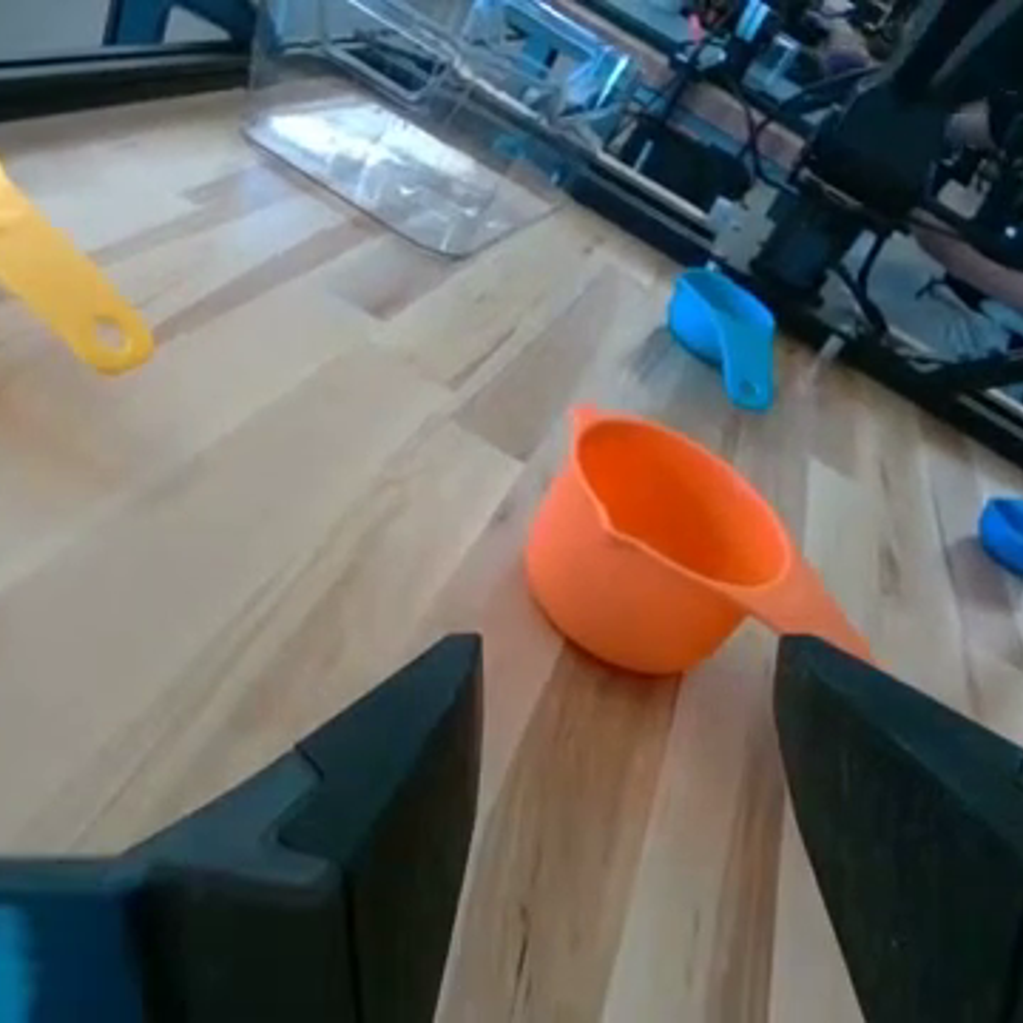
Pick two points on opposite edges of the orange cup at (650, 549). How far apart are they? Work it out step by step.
Actual span ≈ 10.8 cm
Edge pixels: (541, 509), (847, 623)
Span in the image = √((847 - 541)² + (623 - 509)²) = 327 px
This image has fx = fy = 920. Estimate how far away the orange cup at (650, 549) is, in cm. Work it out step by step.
Distance = focal length · actual span / span in the image = 920 · 10.8 / 327 = 30.4 cm
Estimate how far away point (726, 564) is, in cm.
33.6
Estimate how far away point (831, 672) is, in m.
0.10
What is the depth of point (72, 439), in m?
0.28
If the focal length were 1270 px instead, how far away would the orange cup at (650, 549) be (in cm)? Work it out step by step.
Distance = focal length · actual span / span in the image = 1270 · 10.8 / 327 = 41.9 cm
